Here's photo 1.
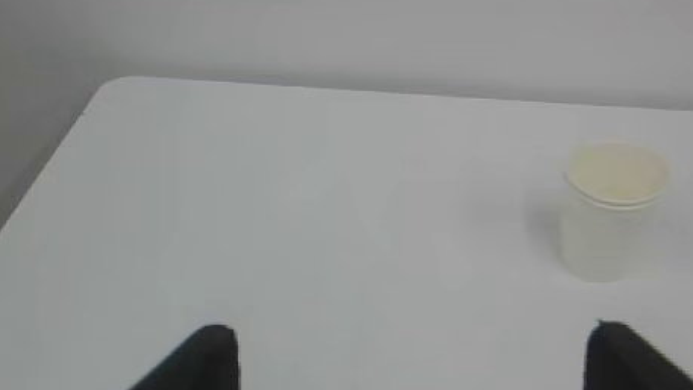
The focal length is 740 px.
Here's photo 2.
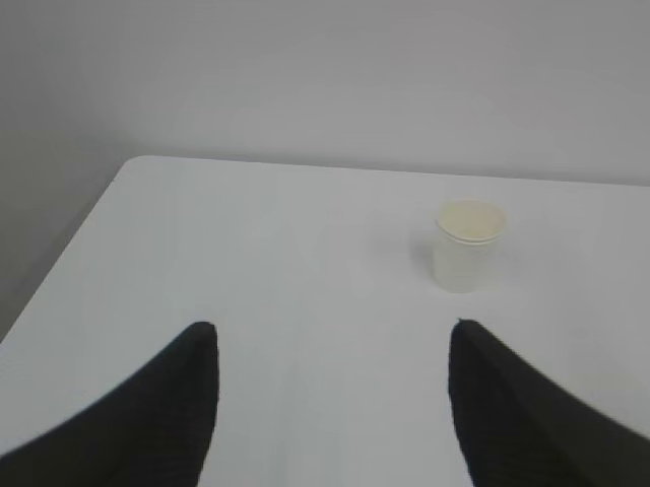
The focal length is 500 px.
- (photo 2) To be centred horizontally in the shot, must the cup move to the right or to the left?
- left
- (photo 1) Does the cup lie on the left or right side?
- right
